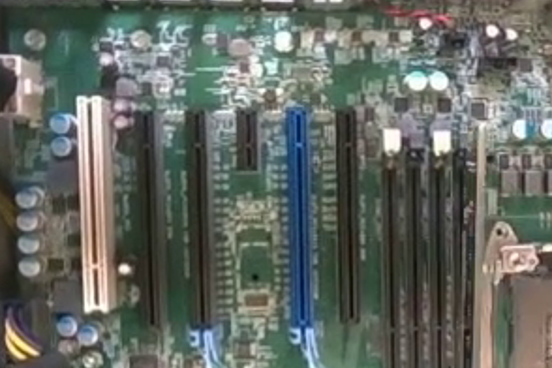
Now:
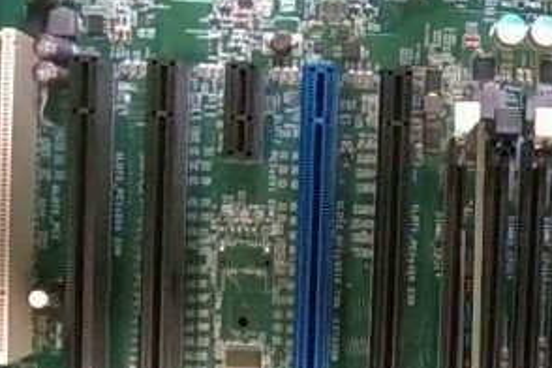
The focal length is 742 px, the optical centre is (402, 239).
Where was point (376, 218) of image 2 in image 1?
[338, 205]
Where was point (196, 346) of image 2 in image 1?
[225, 295]
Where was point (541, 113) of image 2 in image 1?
[438, 135]
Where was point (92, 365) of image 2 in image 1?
[162, 308]
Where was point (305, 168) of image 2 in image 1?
[291, 175]
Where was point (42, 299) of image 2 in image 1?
[126, 269]
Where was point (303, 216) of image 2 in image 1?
[291, 206]
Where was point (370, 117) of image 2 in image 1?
[330, 139]
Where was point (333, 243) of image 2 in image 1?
[311, 222]
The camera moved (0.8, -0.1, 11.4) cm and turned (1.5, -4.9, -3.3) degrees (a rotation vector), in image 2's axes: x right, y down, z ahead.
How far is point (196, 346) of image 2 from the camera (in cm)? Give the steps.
In image 1: (225, 295)
Lens distortion: small
With the camera's turn undone = (225, 295) rotated by (-1.5, 4.9, 3.3) degrees = (287, 305)
Parallax in x = 287 - 196 = 91 px
Pixels from centre = 287 - 402 = -115 px
Depth = (focal length · move right - pixels from centre · move ahead) / parallax = (742 · 0.8 - (-115) · 11.4) / 91 = (593.6 - (-1311)) / 91 = 1904.6 / 91 = 20.9 cm
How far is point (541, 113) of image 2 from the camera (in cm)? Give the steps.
In image 1: (438, 135)
Lens distortion: small
With the camera's turn undone = (438, 135) rotated by (-1.5, 4.9, 3.3) degrees = (507, 158)
Parallax in y = 158 - 113 = 45 px
Pixels from centre = 158 - 239 = -81 px
Depth = (focal length · move down - pixels from centre · move ahead) / parallax = (742 · (-0.1) - (-81) · 11.4) / 45 = (-74.2 - (-923.4)) / 45 = 849.2 / 45 = 18.9 cm
